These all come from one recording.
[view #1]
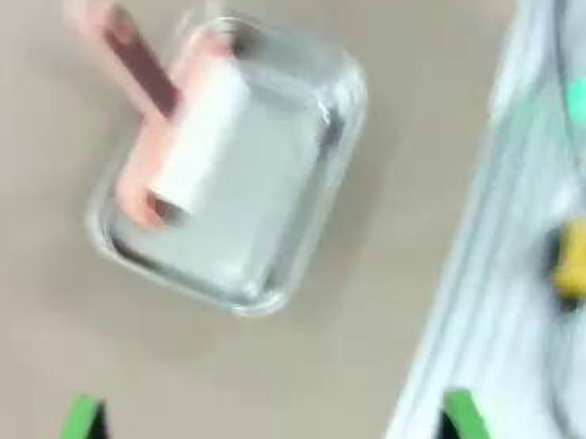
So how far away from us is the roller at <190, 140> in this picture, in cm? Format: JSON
{"value_cm": 35.1}
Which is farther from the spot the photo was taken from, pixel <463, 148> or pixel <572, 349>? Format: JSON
{"value": "pixel <572, 349>"}
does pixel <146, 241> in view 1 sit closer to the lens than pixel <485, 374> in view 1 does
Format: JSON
{"value": true}
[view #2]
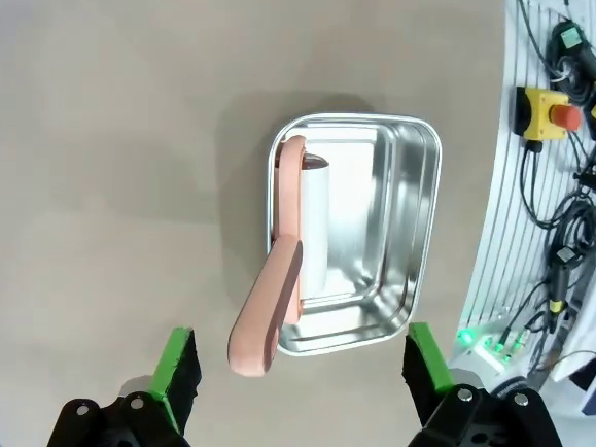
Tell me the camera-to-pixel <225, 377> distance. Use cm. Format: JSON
{"value_cm": 34.1}
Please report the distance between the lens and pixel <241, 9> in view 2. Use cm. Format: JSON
{"value_cm": 23.2}
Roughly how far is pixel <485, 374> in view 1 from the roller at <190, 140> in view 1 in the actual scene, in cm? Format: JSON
{"value_cm": 41.4}
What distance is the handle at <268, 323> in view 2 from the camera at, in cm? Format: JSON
{"value_cm": 16.1}
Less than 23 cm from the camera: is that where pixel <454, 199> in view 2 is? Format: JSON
{"value": false}
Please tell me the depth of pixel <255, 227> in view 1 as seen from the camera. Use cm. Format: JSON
{"value_cm": 39.8}
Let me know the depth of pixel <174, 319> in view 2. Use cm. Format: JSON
{"value_cm": 30.2}
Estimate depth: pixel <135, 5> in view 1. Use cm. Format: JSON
{"value_cm": 40.7}
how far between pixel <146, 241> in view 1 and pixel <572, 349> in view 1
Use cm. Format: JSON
{"value_cm": 50.7}
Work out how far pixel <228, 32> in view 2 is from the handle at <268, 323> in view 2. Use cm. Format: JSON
{"value_cm": 19.7}
